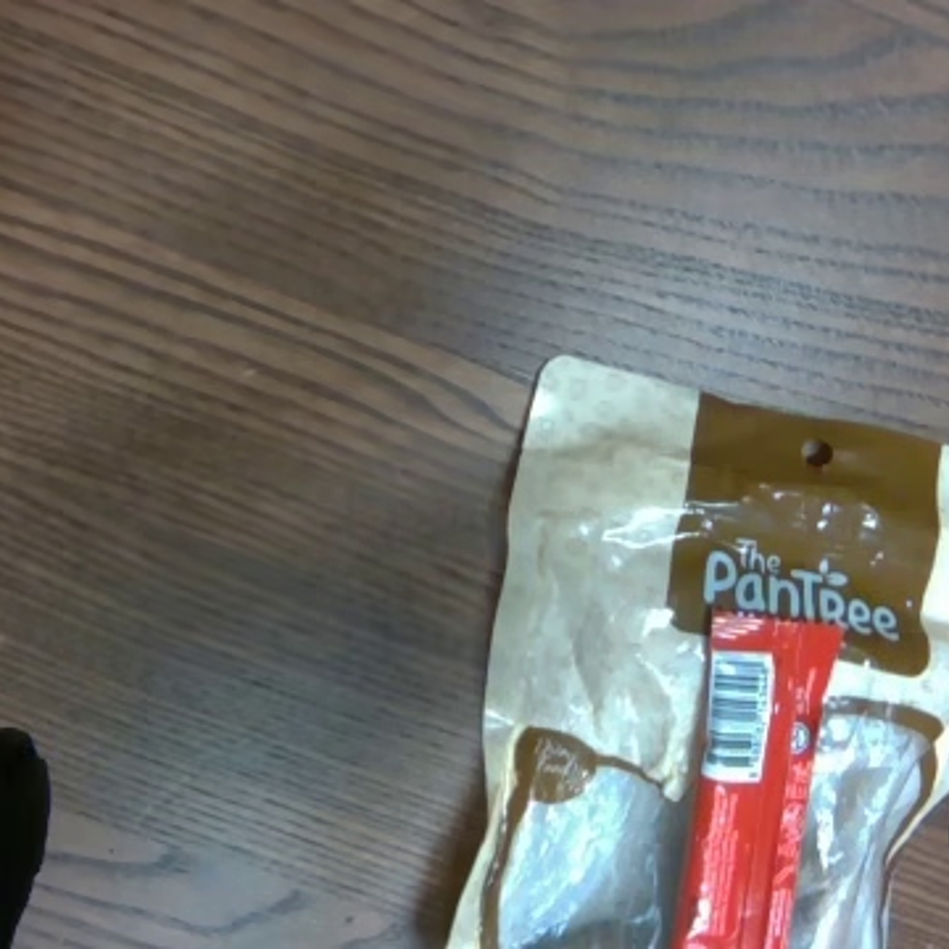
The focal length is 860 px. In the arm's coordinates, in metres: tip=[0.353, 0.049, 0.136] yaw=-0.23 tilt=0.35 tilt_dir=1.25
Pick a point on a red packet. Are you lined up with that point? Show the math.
Red packet: at (768, 655)
Spot straight below the gripper: (466, 541)
Error right in the picture ~ 0.075 m
Error up in the picture ~ -0.023 m
Picture right, in the arm's axes = (cos(yaw), sin(yaw)) = (cos(-0.23), sin(-0.23)) = (0.974, -0.228)
Picture up, in the arm's axes = (-sin(yaw), cos(yaw)) = (0.228, 0.974)
Move = error right * picture right + error up * picture up = 0.075 * (0.974, -0.228) + (-0.023) * (0.228, 0.974) = (0.068, -0.040) m
Target = tip + move = (0.353, 0.049) + (0.068, -0.040) = (0.421, 0.009) m
Distance to move = sqrt(0.068**2 + (-0.040)**2) = 0.079 m
Lined up (within 0.02 m)? 0.079 >= 0.02, so no
